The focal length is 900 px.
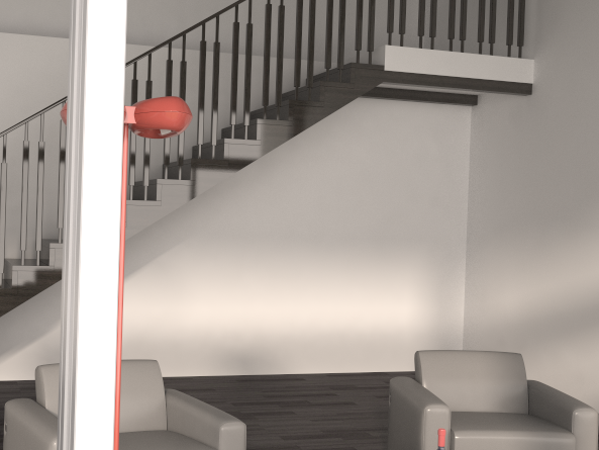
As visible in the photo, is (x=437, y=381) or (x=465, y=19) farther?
(x=465, y=19)

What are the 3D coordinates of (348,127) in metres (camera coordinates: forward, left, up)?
(8.76, -0.48, 0.94)

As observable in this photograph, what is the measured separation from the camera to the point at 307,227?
8617 millimetres

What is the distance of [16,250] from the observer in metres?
7.60

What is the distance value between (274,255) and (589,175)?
2.86 meters

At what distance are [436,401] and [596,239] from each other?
3293mm

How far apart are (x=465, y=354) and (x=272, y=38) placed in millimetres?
5041

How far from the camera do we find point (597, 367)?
744cm

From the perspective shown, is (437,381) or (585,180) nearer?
(437,381)

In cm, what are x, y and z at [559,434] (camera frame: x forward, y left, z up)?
(478, -135, -109)

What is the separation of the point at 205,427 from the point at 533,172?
5.02 meters

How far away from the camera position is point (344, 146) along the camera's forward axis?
875 cm

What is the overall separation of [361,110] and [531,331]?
8.56 ft

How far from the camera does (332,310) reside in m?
8.74

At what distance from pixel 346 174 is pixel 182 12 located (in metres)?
2.40

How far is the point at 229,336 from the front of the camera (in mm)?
8348

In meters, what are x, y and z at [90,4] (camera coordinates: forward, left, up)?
(1.20, 0.28, 0.30)

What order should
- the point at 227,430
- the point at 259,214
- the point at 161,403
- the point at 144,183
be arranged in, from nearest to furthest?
the point at 227,430
the point at 161,403
the point at 144,183
the point at 259,214

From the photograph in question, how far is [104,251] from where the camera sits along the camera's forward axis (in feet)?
3.98

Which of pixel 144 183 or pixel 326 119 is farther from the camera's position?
pixel 326 119

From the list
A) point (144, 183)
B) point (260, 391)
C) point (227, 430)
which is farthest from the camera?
point (260, 391)

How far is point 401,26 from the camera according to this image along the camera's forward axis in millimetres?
7846

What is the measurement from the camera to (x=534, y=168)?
8.28 meters
